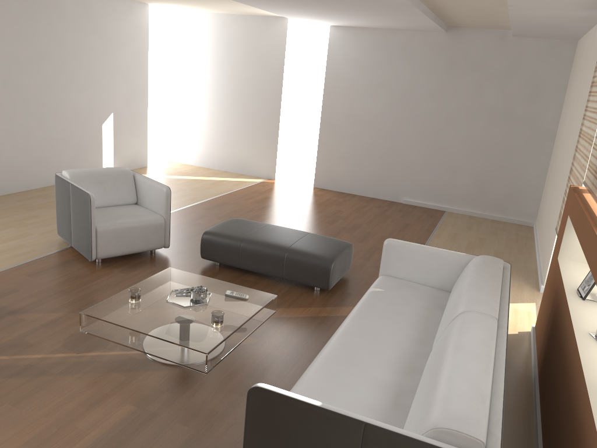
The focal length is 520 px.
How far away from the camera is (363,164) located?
8.12m

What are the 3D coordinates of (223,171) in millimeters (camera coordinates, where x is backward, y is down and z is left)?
(-9100, -929, 1319)

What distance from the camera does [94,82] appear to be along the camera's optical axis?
7424mm

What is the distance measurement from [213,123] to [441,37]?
3.99m

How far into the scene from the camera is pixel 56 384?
2902 mm

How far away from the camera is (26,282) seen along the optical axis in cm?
411

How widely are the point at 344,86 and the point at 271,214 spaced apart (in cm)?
260

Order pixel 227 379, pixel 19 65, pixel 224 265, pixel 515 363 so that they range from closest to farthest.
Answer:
pixel 227 379, pixel 515 363, pixel 224 265, pixel 19 65

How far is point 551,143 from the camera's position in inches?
277

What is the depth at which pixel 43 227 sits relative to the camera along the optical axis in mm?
5405

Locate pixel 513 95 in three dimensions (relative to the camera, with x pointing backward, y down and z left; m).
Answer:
(-7.09, -1.76, -2.95)

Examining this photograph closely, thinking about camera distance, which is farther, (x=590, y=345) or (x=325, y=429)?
(x=590, y=345)

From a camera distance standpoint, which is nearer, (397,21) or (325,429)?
(325,429)

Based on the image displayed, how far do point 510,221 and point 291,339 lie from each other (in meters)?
5.00

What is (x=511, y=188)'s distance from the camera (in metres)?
7.37

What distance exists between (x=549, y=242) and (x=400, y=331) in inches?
114

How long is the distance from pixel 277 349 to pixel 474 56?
5.50 meters

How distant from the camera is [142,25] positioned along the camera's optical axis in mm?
8105

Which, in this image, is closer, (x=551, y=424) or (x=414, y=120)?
(x=551, y=424)

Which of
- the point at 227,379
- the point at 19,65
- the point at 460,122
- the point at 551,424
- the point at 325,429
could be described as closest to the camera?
the point at 325,429

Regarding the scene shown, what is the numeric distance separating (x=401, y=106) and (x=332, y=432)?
21.4 ft

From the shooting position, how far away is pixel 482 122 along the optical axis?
7.32 m

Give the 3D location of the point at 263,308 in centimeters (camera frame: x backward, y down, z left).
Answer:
(-341, 56, 23)
